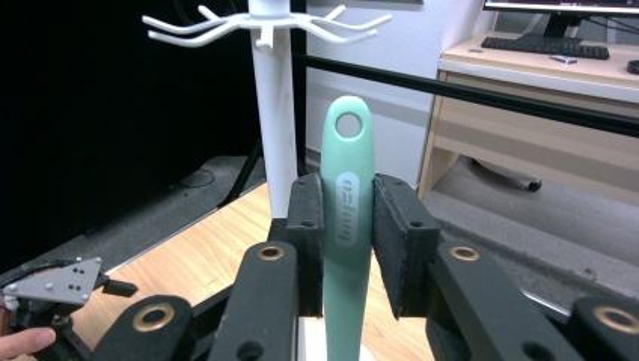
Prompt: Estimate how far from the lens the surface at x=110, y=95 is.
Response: around 4.4 ft

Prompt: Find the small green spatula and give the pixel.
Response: x=345, y=226

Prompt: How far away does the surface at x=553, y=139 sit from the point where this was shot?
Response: around 4.0 ft

